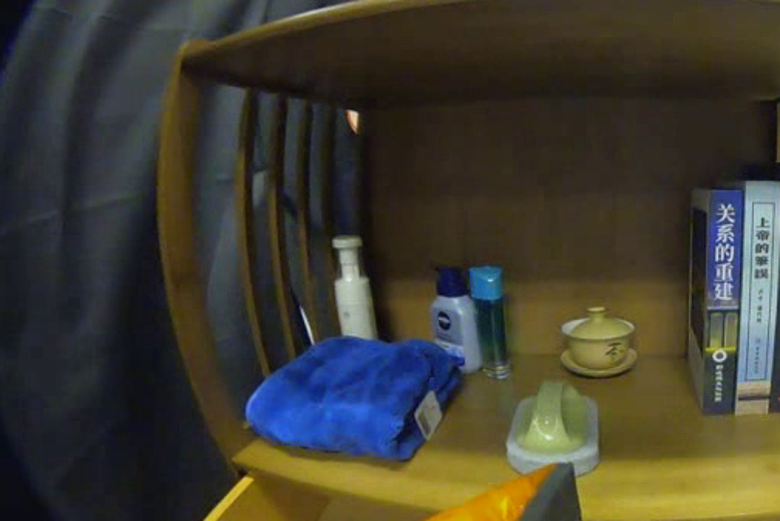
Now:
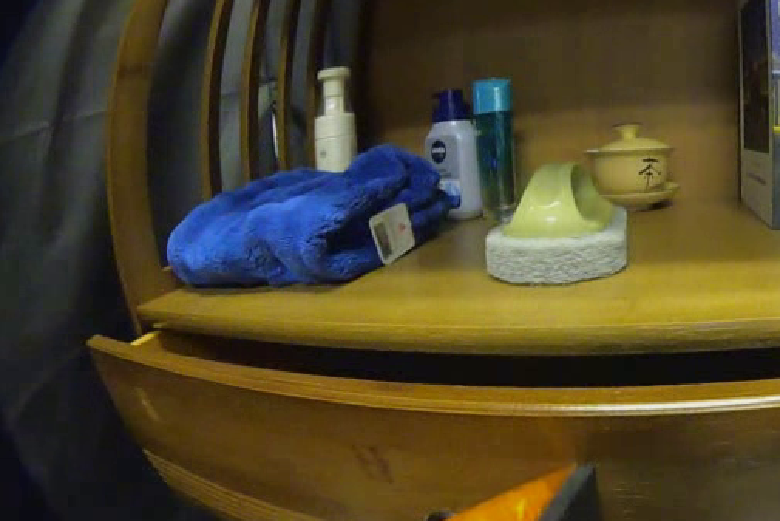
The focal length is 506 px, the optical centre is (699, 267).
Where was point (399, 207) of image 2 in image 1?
[429, 395]
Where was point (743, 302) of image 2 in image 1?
[673, 505]
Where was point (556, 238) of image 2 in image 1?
[553, 455]
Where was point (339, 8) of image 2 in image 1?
[341, 166]
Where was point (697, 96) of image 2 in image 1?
[655, 271]
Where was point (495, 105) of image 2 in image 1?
[490, 294]
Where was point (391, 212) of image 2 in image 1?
[425, 401]
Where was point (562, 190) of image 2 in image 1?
[555, 414]
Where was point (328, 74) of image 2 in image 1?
[342, 244]
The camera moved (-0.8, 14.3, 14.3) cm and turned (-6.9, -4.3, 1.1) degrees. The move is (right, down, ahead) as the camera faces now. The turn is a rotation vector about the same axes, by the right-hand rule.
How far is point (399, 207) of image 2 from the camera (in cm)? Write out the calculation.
Match in image 1: (429, 395)
Lens distortion: too large to triangulate
Estimated depth ≈ 32.1 cm
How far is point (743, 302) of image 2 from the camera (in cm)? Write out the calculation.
Match in image 1: (673, 505)
Lens distortion: too large to triangulate
Estimated depth ≈ 21.7 cm
